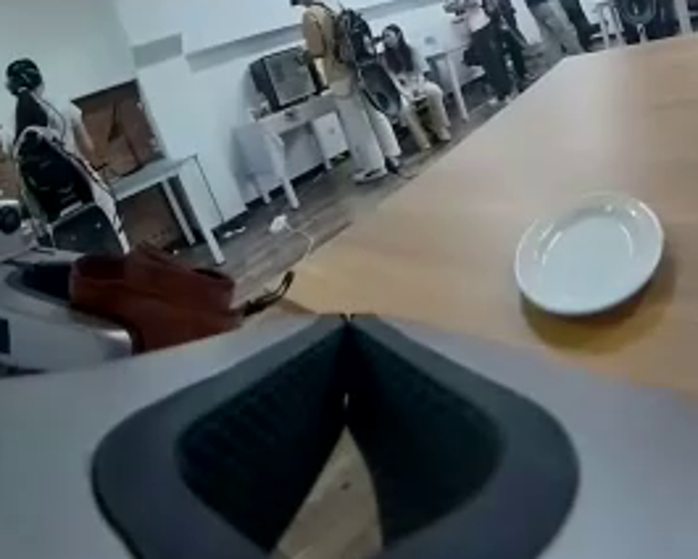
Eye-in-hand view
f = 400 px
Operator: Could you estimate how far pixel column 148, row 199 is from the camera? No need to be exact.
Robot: 278 cm.
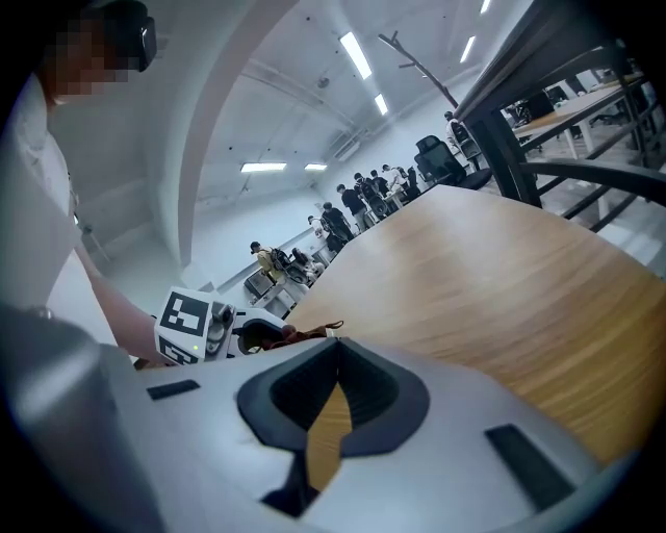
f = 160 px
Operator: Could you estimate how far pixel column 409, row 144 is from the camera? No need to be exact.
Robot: 387 cm.
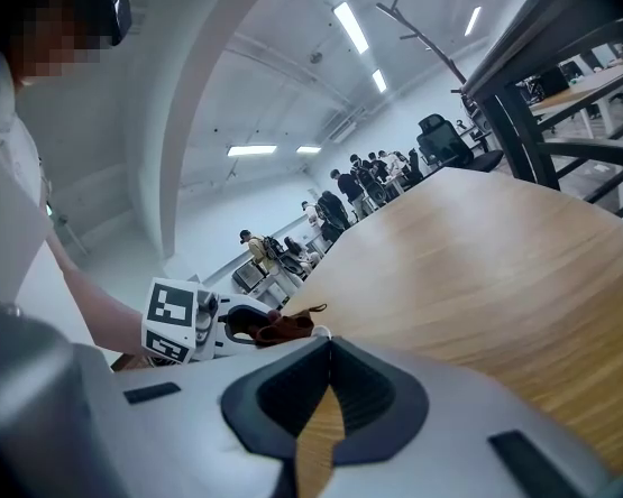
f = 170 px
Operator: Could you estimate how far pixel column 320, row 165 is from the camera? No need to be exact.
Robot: 546 cm.
